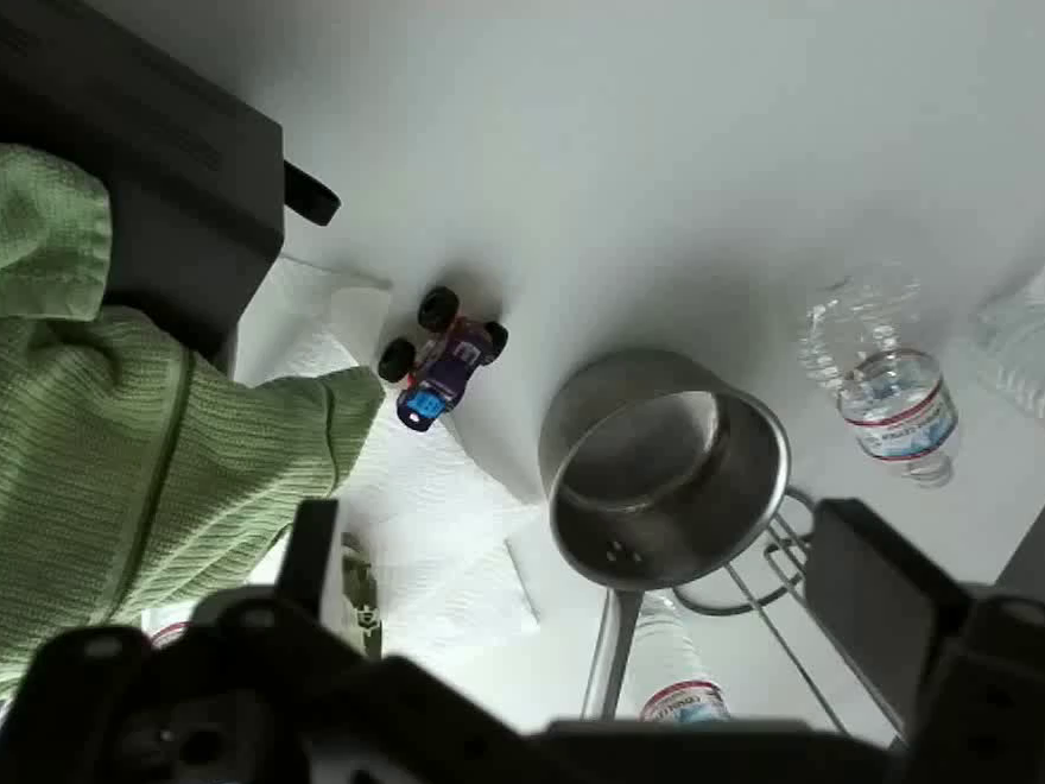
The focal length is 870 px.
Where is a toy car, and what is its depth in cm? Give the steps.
Location: (468, 342)
Endpoints: (396, 412), (468, 318)
Size in the image = √((468 - 396)² + (412 - 318)²) = 118 px
Real size ≈ 7.0 cm
Distance = focal length × real size / size in the image = 870 × 7.0 / 118 = 51.6 cm
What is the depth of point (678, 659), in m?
0.640
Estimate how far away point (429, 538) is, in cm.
62.5
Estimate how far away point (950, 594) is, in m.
0.125
